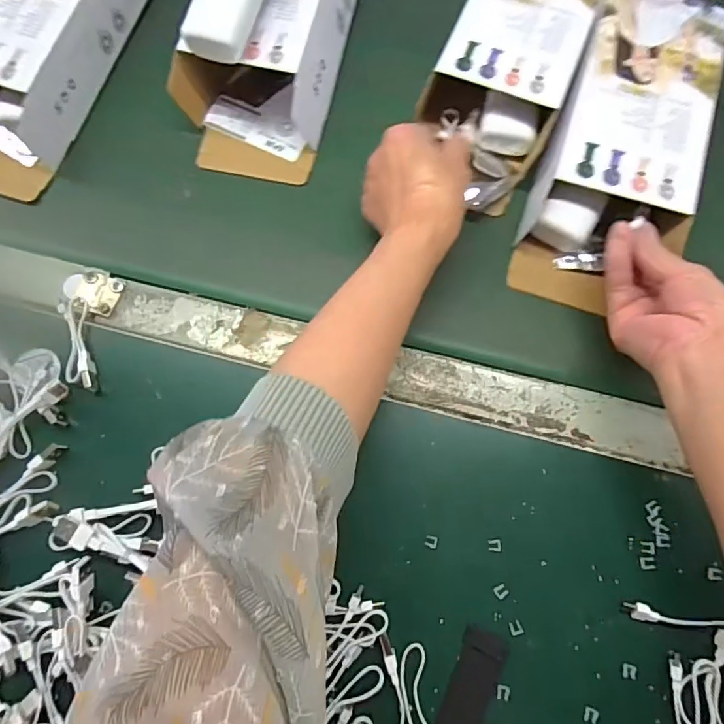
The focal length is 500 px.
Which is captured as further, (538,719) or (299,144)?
(299,144)

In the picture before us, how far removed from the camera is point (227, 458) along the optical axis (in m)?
0.210

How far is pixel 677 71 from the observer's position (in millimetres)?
377

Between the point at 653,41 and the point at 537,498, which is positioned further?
the point at 653,41

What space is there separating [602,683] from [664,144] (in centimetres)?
36.4

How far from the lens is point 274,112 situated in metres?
0.433

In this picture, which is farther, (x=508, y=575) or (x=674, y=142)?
(x=674, y=142)

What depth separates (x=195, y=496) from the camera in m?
0.196

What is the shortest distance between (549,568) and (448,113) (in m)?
0.362

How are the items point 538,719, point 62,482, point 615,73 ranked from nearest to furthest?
point 538,719 < point 62,482 < point 615,73

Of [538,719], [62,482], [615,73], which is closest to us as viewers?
[538,719]

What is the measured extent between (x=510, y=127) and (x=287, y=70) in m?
0.180

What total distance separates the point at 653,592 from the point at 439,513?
0.142 meters

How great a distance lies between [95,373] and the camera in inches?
14.05

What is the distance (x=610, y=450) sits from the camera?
1.142ft

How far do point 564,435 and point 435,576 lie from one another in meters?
0.132

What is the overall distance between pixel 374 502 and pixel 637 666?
0.188 m

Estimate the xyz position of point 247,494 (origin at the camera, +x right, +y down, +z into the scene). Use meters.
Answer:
(-0.046, 0.054, 0.200)

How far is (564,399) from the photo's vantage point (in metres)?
0.358

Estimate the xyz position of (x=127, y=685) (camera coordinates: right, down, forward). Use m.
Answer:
(-0.076, 0.106, 0.161)

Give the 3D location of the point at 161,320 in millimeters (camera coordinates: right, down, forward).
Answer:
(-152, -30, 379)

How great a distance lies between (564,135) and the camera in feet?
1.213

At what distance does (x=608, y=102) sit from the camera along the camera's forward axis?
0.374 m
